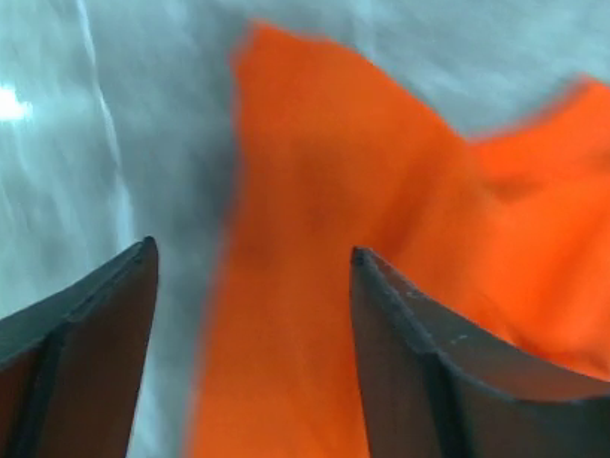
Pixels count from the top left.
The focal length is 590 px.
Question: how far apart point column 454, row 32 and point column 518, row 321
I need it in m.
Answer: 0.12 metres

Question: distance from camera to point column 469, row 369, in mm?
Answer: 77 millimetres

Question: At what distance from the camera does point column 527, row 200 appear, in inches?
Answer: 9 inches

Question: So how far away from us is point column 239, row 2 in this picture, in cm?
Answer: 19 centimetres

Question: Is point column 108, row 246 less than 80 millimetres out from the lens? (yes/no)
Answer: No

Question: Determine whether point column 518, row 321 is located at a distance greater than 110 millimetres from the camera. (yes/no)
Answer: Yes

